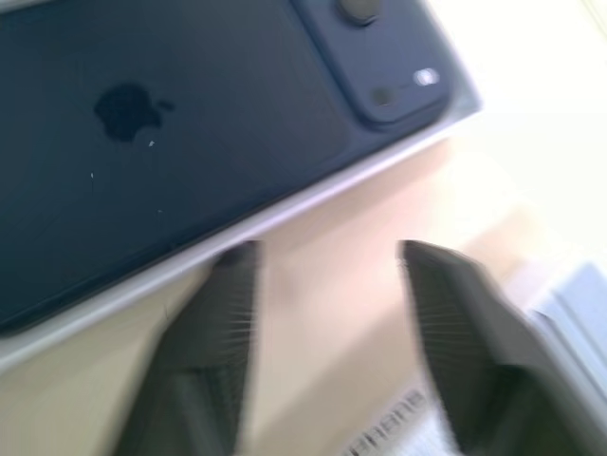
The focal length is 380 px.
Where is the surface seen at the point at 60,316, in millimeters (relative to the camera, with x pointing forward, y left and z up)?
(99, 64, -24)

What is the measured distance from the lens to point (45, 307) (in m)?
0.090

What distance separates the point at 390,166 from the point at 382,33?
0.048 metres

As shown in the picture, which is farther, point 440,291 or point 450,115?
point 450,115

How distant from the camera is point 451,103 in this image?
139 mm

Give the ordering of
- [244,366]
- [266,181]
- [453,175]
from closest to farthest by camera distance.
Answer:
1. [244,366]
2. [266,181]
3. [453,175]

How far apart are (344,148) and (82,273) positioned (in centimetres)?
8.2

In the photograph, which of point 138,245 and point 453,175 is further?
point 453,175

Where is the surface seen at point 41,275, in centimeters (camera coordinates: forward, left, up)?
(9.2, 6.4, -1.2)

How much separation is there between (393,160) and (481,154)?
0.059 metres

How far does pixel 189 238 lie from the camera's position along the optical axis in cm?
10.1

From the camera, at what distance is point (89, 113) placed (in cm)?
10.1

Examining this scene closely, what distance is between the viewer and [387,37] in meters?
0.131

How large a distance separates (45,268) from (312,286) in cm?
7.9

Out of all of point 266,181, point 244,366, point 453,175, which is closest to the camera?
point 244,366

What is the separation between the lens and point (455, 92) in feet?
0.469

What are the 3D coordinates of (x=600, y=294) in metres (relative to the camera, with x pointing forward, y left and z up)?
(0.148, -0.121, -0.027)

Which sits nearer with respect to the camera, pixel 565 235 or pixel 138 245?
pixel 138 245

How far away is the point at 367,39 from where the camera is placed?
0.128 metres

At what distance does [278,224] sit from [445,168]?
0.264ft

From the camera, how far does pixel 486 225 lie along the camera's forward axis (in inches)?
6.32

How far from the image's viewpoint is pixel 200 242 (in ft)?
0.344

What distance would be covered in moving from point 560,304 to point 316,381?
10.8 cm
